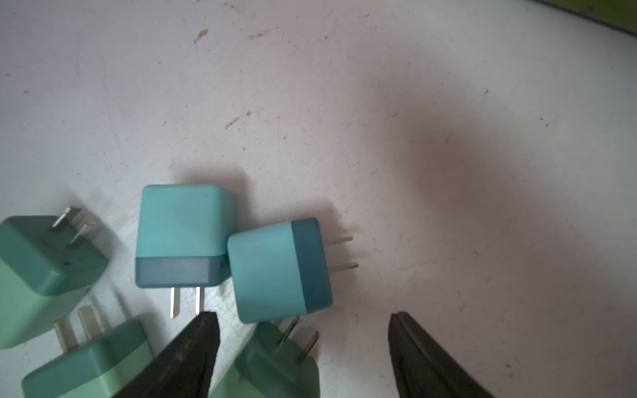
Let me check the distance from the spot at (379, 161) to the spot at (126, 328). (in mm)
158

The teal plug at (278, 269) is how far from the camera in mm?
101

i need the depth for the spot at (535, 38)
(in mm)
139

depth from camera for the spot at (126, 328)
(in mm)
113

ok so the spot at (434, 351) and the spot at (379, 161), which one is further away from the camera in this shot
spot at (379, 161)

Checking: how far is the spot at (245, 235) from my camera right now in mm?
104

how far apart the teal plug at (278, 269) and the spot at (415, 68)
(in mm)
135

